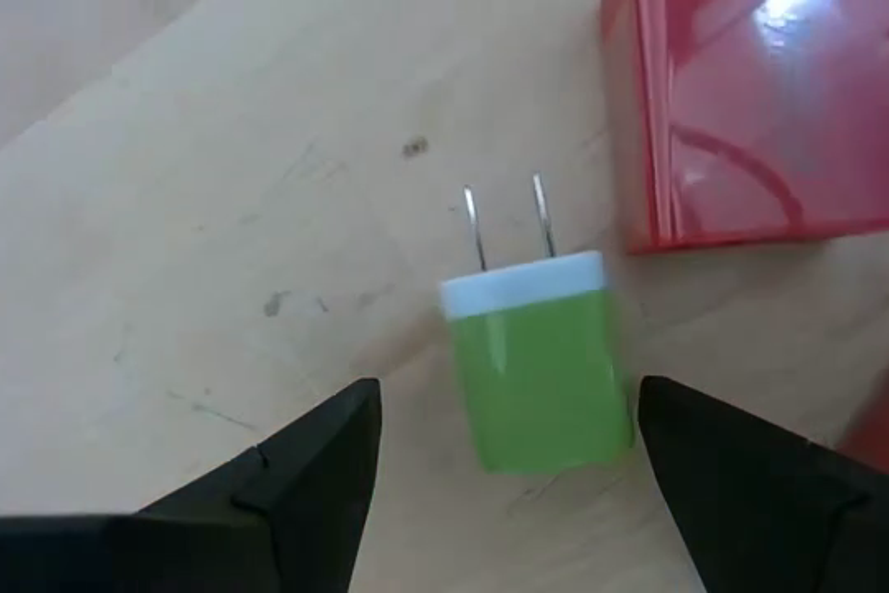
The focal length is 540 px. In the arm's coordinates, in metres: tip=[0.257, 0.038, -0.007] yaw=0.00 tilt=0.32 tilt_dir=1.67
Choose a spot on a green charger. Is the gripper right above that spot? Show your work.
Green charger: at (537, 379)
Spot straight below the gripper: (508, 394)
Offset right in the picture ≈ 0.004 m
Offset up in the picture ≈ 0.005 m
Picture right, in the arm's axes = (cos(yaw), sin(yaw)) = (cos(0.00), sin(0.00)) = (1.000, 0.000)
Picture up, in the arm's axes = (-sin(yaw), cos(yaw)) = (0.000, 1.000)
Move = offset right · picture right + offset up · picture up = 0.004 · (1.000, 0.000) + 0.005 · (0.000, 1.000) = (0.004, 0.005) m
Target = tip + move = (0.257, 0.038) + (0.004, 0.005) = (0.261, 0.043) m
Length of the move = √(0.004² + 0.005²) = 0.006 m
Lined up (within 0.02 m)? 0.006 < 0.02, so yes
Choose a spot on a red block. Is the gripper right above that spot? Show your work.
Red block: at (759, 114)
Spot straight below the gripper: (508, 394)
Offset right in the picture ≈ 0.041 m
Offset up in the picture ≈ 0.051 m
Picture right, in the arm's axes = (cos(yaw), sin(yaw)) = (cos(0.00), sin(0.00)) = (1.000, 0.000)
Picture up, in the arm's axes = (-sin(yaw), cos(yaw)) = (0.000, 1.000)
Move = offset right · picture right + offset up · picture up = 0.041 · (1.000, 0.000) + 0.051 · (0.000, 1.000) = (0.041, 0.051) m
Target = tip + move = (0.257, 0.038) + (0.041, 0.051) = (0.298, 0.089) m
Length of the move = √(0.041² + 0.051²) = 0.065 m
Lined up (within 0.02 m)? 0.065 ≥ 0.02, so no
